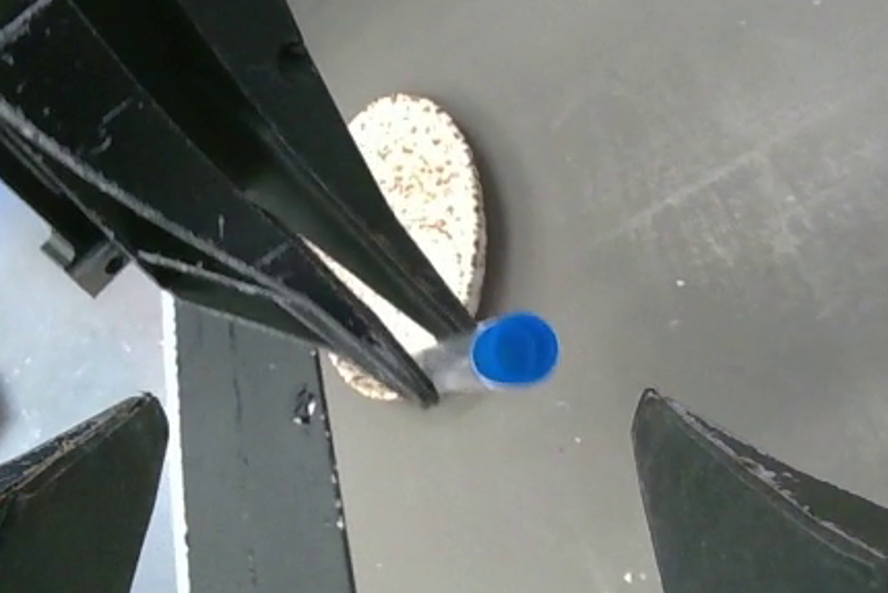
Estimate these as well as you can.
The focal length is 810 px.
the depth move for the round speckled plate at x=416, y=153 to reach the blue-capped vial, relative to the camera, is closer
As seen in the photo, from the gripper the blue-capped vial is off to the right.
